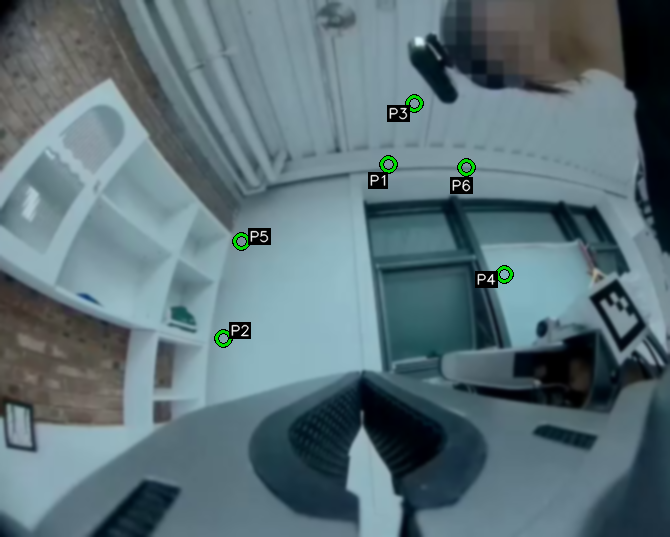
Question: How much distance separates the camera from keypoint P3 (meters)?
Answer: 1.23

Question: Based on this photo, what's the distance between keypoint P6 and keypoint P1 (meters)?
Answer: 0.75

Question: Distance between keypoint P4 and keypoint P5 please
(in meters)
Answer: 2.25

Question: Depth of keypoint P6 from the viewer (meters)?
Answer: 1.44

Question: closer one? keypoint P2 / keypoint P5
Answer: keypoint P2

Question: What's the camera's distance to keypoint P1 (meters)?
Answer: 1.53

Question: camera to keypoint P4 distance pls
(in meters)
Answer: 1.29

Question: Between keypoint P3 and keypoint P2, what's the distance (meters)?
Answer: 2.27

